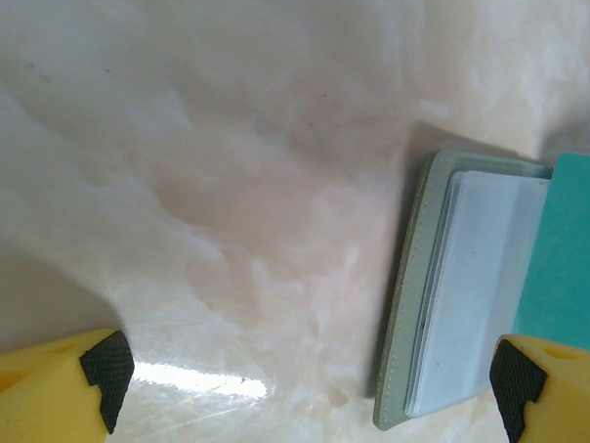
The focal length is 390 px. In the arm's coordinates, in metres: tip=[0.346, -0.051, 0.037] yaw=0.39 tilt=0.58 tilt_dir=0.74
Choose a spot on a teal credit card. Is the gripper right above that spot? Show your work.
Teal credit card: at (576, 272)
Spot straight below the gripper: (265, 307)
Offset right in the image ≈ 0.123 m
Offset up in the image ≈ -0.005 m (measured in the arm's xy plane; from this camera angle, the point appears above the landing spot)
Image right, in the arm's axes = (cos(yaw), sin(yaw)) = (cos(0.39), sin(0.39)) = (0.925, 0.380)
Image up, in the arm's axes = (-sin(yaw), cos(yaw)) = (-0.380, 0.925)
Move = offset right × image right + offset up × image up = 0.123 × (0.925, 0.380) + (-0.005) × (-0.380, 0.925) = (0.116, 0.042) m
Goal = tip + move = (0.346, -0.051) + (0.116, 0.042) = (0.462, -0.009) m
Distance to move = √(0.116² + 0.042²) = 0.123 m
Lined up (within 0.02 m)? 0.123 ≥ 0.02, so no
